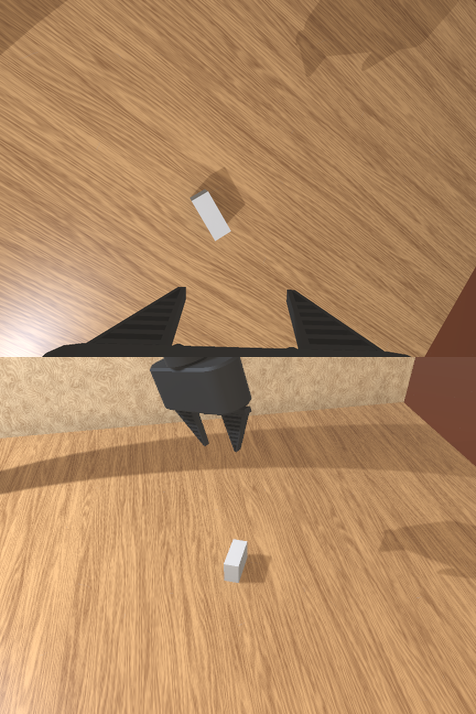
Pick the farther one: the spot at x=26, y=197 or the spot at x=399, y=36.
The spot at x=399, y=36 is more distant.
Along the viewing direction, how far away is the spot at x=182, y=140 (inches)?
That's 12.7 inches.
Depth to the block at x=210, y=214, please. (in inches)
Estimated at 11.8 inches.
What distance is there between the block at x=210, y=214 and the spot at x=411, y=154 (inches)?
Close to 12.6 inches.
Estimate the extra distance from the camera to the spot at x=277, y=327 compared with the spot at x=113, y=265. (in inches)
2.0 inches behind.
Which of these is closer to the viewer: the spot at x=171, y=240 or the spot at x=411, y=154?
That would be the spot at x=171, y=240.
